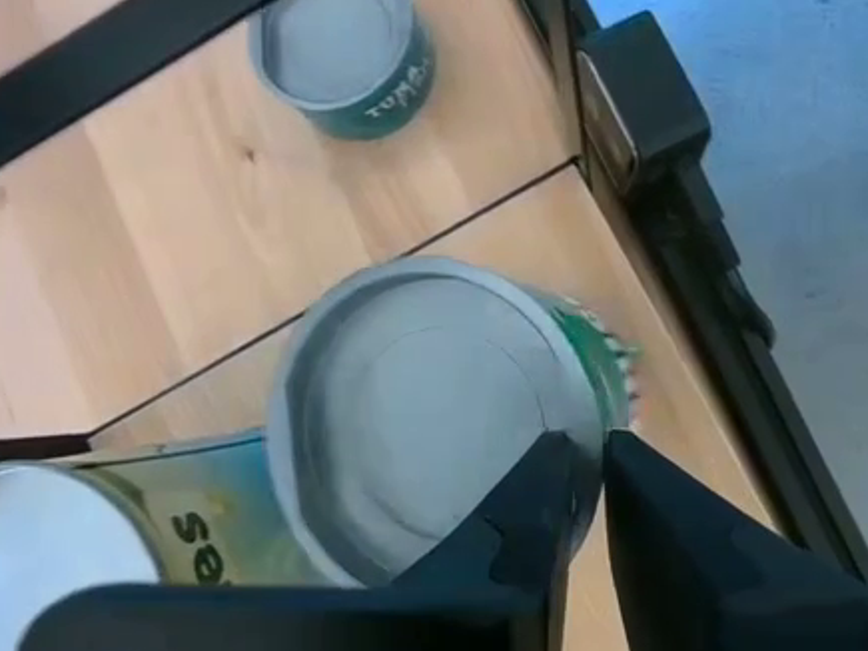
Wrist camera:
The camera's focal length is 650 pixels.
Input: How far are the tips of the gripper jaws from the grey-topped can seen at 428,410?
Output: 2.9 cm
